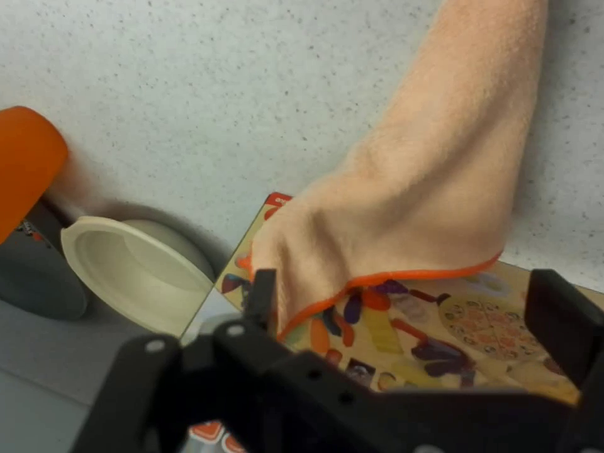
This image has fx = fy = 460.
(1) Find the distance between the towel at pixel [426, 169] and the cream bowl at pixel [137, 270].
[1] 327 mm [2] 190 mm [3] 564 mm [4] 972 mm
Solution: [1] 327 mm
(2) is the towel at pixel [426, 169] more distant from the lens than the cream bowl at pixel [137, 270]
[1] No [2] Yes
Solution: [1] No
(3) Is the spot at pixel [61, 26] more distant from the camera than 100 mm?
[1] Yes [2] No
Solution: [1] Yes
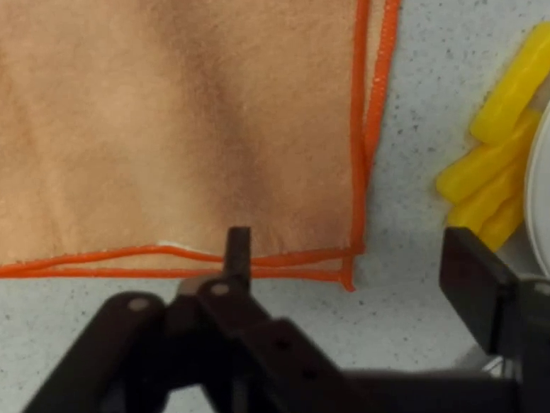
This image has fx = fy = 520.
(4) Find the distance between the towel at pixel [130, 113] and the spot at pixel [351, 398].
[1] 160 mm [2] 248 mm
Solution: [1] 160 mm
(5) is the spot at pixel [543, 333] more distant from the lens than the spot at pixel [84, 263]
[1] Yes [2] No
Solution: [2] No
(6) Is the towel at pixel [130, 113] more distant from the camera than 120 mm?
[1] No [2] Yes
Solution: [2] Yes
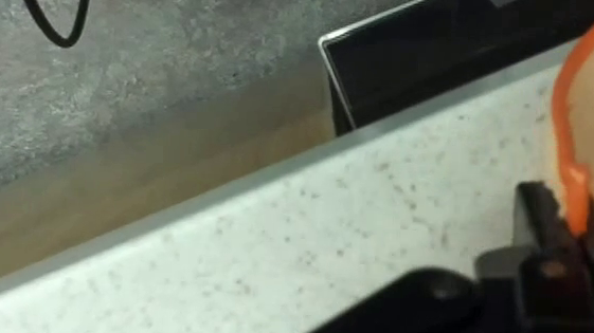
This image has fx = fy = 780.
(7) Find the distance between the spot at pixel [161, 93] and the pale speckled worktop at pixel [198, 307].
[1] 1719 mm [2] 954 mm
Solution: [2] 954 mm
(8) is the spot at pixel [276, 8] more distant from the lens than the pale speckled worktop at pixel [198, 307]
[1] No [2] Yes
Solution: [2] Yes
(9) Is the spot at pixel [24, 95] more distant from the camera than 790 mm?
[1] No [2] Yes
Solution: [2] Yes
